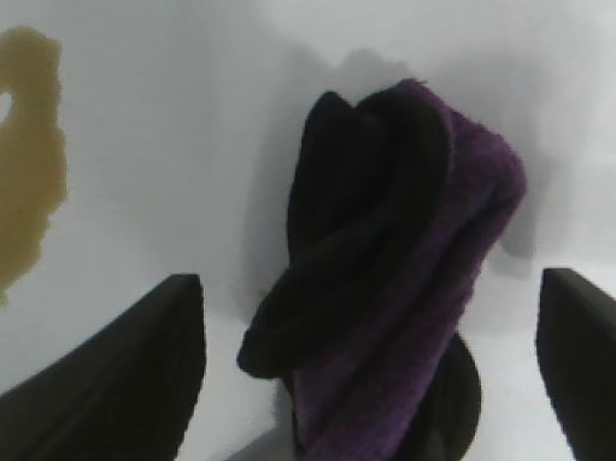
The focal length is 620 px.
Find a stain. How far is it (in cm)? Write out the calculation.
Location: (18, 153)
Edge pixels: (17, 28), (17, 278)
Size in the image = 278 - 28 = 250 px
True size ≈ 6.7 cm
Depth = focal length · true size / size in the image = 620 · 6.7 / 250 = 16.6 cm
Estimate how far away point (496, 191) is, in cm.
12.2
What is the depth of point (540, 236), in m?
0.147
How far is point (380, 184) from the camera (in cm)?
11.9
